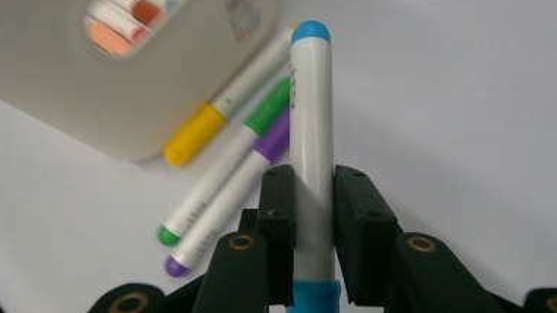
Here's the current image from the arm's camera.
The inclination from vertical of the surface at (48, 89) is 4°.
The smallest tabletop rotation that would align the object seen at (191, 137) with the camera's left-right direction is 50°.
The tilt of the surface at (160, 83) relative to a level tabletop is 88°.
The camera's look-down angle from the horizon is 67°.
